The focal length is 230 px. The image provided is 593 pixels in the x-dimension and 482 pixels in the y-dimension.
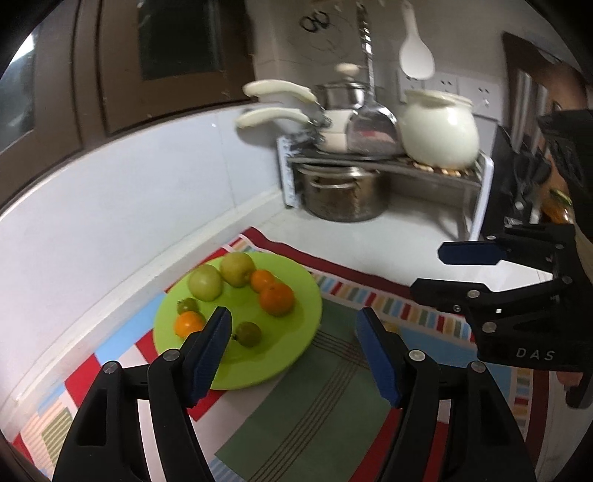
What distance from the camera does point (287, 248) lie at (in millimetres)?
383

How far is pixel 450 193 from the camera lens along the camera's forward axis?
1.504ft

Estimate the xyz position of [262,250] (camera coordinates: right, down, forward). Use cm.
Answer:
(-5.2, -0.1, 38.6)

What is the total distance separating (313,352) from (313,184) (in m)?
0.304

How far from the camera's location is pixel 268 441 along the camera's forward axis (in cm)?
15.1

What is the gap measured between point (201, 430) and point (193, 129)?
399 mm

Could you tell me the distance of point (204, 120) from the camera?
30.7cm

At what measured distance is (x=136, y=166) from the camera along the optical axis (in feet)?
0.797

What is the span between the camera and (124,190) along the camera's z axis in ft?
0.782

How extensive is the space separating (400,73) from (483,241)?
0.488m

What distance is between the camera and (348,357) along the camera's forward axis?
0.217m

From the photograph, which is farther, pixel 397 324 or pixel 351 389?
pixel 397 324

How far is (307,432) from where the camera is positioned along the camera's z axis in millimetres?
156

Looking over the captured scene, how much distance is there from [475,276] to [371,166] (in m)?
0.254

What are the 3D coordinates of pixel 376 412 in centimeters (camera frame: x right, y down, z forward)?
(7.6, 14.8, 16.2)

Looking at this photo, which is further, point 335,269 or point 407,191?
point 407,191

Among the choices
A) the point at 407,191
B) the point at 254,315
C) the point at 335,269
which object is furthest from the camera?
the point at 407,191
